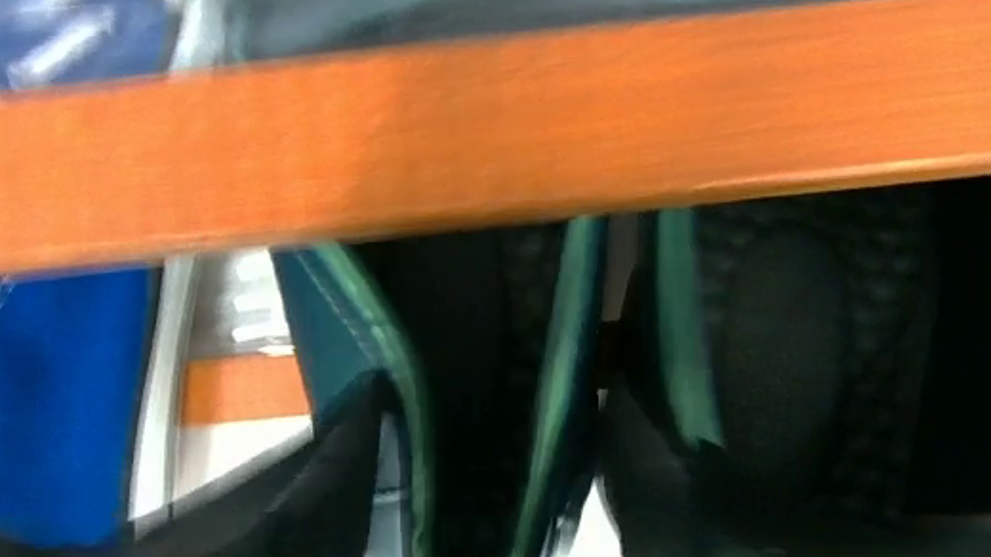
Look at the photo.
camera range to the dark green loafer near [488, 495] (cm)	13.3
